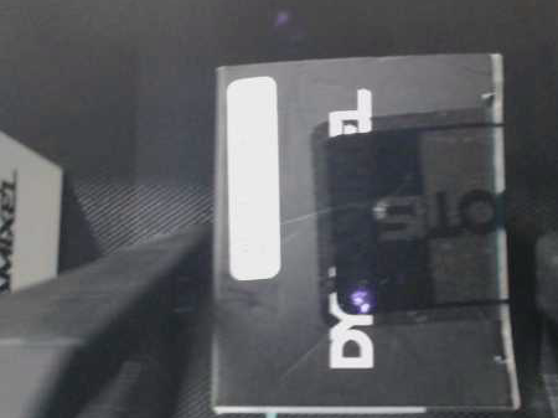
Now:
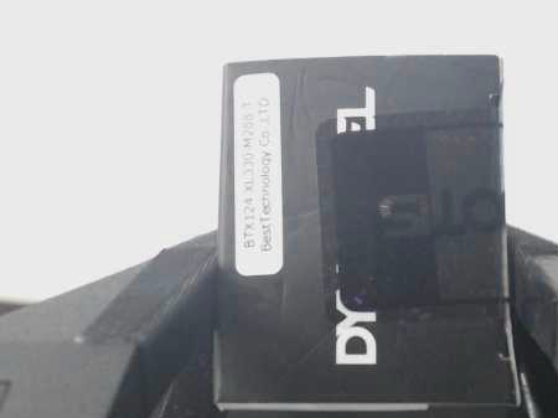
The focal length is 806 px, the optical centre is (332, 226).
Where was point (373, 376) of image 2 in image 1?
moved
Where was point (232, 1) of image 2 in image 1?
out of view
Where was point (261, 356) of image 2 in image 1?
moved
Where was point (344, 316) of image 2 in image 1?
moved
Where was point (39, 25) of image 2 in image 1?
out of view
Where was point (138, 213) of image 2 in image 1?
out of view
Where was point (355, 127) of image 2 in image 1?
moved
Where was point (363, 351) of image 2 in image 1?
moved
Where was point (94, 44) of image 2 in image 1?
out of view
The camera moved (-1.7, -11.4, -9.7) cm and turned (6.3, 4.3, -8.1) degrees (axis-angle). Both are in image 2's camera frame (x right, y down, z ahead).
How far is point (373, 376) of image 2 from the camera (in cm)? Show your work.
Same point in image 1: it moved, so can't triangulate
Depth ≈ 12.7 cm
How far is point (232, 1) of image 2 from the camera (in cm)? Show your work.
Same point in image 1: out of view, so can't triangulate
Depth ≈ 23.6 cm
